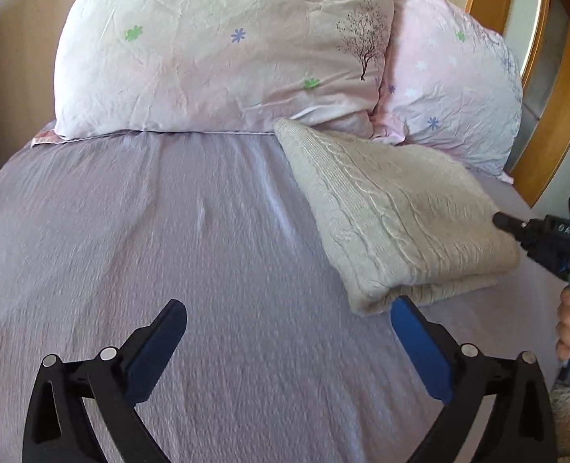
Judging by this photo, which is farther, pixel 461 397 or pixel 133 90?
pixel 133 90

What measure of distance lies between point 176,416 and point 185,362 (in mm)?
35

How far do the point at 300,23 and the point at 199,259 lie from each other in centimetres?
29.8

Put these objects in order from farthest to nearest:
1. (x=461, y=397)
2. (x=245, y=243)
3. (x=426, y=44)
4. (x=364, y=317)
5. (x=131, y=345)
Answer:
(x=426, y=44)
(x=245, y=243)
(x=364, y=317)
(x=131, y=345)
(x=461, y=397)

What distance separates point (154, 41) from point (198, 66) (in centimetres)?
6.9

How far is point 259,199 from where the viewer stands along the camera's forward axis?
0.23 meters

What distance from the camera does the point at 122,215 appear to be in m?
0.18

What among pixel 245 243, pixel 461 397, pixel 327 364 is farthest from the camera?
pixel 245 243

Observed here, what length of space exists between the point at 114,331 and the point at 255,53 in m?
0.31

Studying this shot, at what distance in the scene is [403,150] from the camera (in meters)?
0.27

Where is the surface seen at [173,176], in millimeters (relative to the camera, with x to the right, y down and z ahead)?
(-115, -56, 233)

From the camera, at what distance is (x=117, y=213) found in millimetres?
185

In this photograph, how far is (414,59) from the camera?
0.30m

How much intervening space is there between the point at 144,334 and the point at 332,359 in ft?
0.37

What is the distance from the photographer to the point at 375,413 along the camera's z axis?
115mm

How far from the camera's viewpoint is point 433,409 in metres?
0.12

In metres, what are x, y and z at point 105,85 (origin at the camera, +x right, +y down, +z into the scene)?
(-0.225, -0.179, 0.206)

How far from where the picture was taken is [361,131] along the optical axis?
13.29 inches

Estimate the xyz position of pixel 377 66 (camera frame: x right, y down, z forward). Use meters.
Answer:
(0.141, -0.256, 0.301)

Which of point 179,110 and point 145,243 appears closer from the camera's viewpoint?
point 145,243

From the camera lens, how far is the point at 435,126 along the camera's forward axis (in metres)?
0.35

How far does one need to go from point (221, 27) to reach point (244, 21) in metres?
0.03
